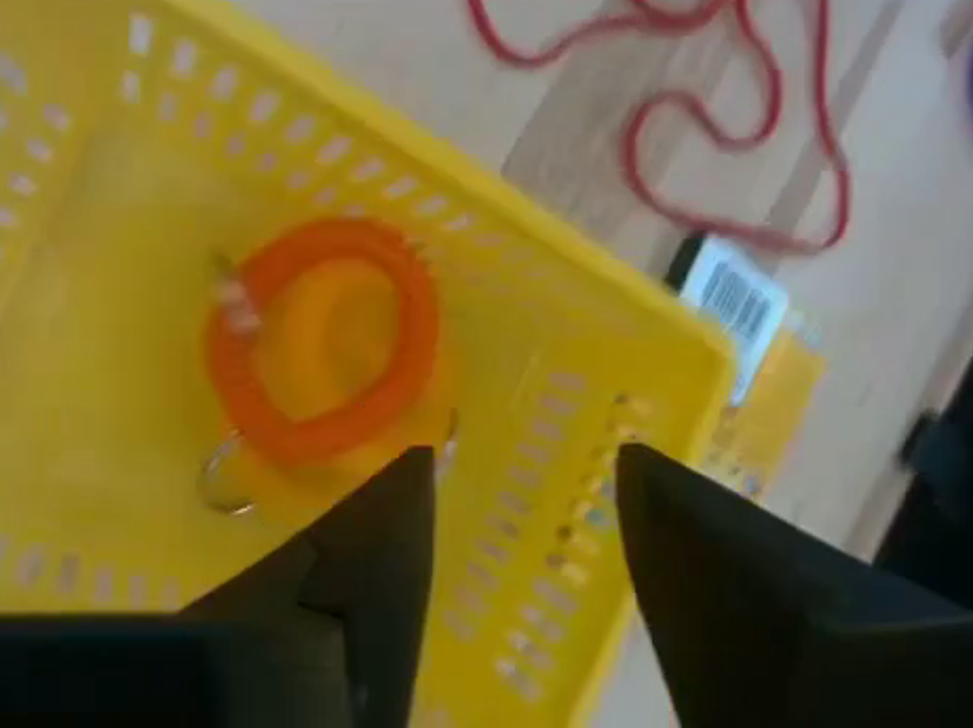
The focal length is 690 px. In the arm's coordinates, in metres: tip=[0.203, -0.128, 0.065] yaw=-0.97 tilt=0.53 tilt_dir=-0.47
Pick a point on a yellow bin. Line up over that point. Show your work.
Yellow bin: at (108, 136)
Spot straight below the gripper: (409, 416)
Gap right in the picture: about -0.058 m
Gap up in the picture: about 0.060 m
Picture right, in the arm's axes = (cos(yaw), sin(yaw)) = (cos(-0.97), sin(-0.97)) = (0.565, -0.825)
Picture up, in the arm's axes = (-sin(yaw), cos(yaw)) = (0.825, 0.565)
Move = gap right * picture right + gap up * picture up = -0.058 * (0.565, -0.825) + 0.060 * (0.825, 0.565) = (0.017, 0.082) m
Target = tip + move = (0.203, -0.128) + (0.017, 0.082) = (0.220, -0.046) m
Length of the move = sqrt(0.017^2 + 0.082^2) = 0.084 m
Lined up before moving (within 0.02 m)? 0.084 >= 0.02, so no
